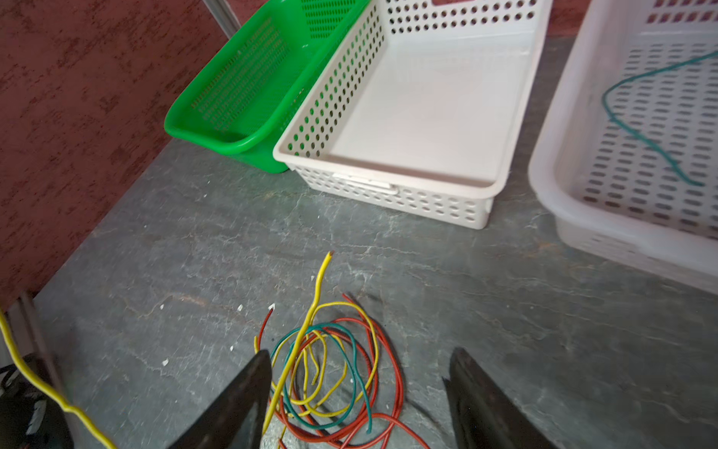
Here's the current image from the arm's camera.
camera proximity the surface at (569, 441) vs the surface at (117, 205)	the surface at (569, 441)
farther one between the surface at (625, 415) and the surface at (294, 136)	the surface at (294, 136)
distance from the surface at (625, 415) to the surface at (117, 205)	81.6 cm
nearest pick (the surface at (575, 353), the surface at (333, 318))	the surface at (575, 353)
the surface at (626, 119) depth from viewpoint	26.4 cm
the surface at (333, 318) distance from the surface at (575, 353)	21.2 cm
